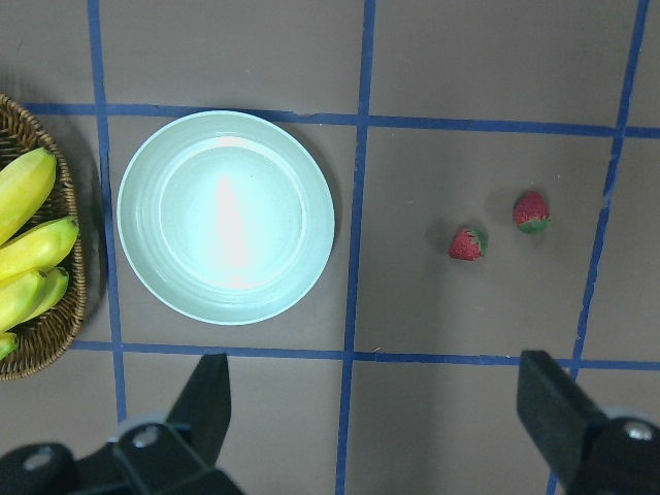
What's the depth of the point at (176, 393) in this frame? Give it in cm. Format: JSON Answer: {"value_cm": 50.8}
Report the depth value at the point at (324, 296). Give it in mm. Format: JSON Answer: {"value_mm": 482}
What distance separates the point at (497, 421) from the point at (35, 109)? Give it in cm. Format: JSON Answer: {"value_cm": 55.2}
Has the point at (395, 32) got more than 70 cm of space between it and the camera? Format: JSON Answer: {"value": false}
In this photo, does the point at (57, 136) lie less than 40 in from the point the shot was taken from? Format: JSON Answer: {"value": true}
